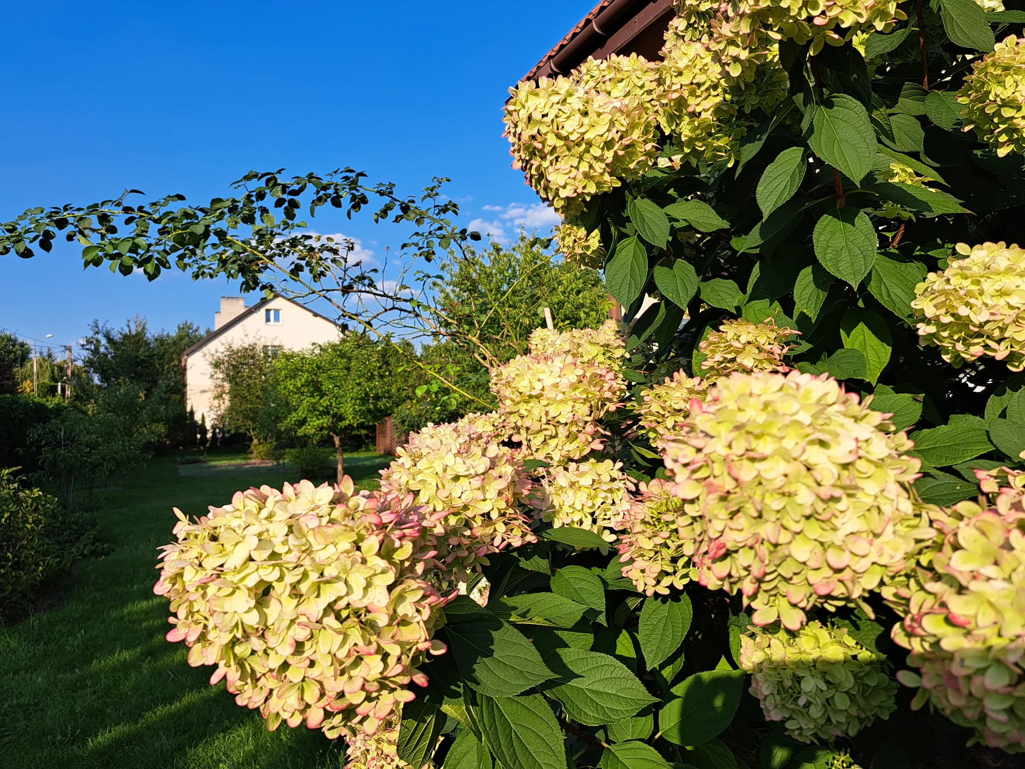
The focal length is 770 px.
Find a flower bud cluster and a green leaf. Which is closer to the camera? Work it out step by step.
Flower bud cluster: at (308, 603), depth ≈ 45.7 cm
Green leaf: at (495, 655), depth ≈ 52.8 cm
Depths: 45.7 < 52.8
Answer: flower bud cluster
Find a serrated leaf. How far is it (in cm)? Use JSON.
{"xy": [597, 687], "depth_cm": 57.9}
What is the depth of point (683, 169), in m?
0.833
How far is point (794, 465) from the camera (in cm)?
38.9
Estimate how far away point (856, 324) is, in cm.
66.5
